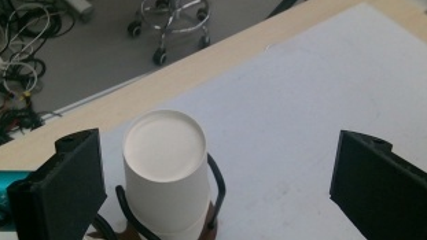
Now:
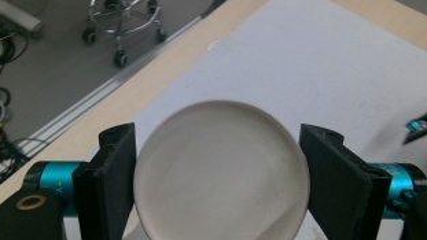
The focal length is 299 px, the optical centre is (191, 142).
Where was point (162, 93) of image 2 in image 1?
[213, 80]
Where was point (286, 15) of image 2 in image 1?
[353, 32]
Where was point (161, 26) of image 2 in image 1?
[207, 34]
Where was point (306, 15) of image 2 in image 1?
[375, 36]
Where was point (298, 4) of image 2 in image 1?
[368, 24]
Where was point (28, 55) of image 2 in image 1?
[72, 35]
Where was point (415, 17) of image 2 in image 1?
out of view
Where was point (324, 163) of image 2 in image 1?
on the gripper
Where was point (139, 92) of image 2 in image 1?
[187, 75]
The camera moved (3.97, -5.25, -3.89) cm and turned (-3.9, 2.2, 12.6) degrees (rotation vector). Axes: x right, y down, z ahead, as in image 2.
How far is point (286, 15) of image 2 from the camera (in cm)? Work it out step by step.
In image 1: (353, 32)
Lens distortion: small
Without the rotation = (353, 32) rotated by (3.9, -2.2, -12.6) degrees = (313, -22)
Disparity in y = -22 - 15 = -37 px
Pixels from centre = -22 - 142 = -164 px
Depth = (focal length · move down - pixels from centre · move ahead) / disparity = (299 · (-5.25) - (-164) · (-3.89)) / (-37) = (-1569.75 - 637.96) / (-37) = -2207.71 / (-37) = 59.7 cm
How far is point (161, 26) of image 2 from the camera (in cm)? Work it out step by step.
In image 1: (207, 34)
Lens distortion: small
Without the rotation = (207, 34) rotated by (3.9, -2.2, -12.6) degrees = (169, 11)
Disparity in y = 11 - 26 = -15 px
Pixels from centre = 11 - 142 = -131 px
Depth = (focal length · move down - pixels from centre · move ahead) / disparity = (299 · (-5.25) - (-131) · (-3.89)) / (-15) = (-1569.75 - 509.59) / (-15) = -2079.34 / (-15) = 138.6 cm
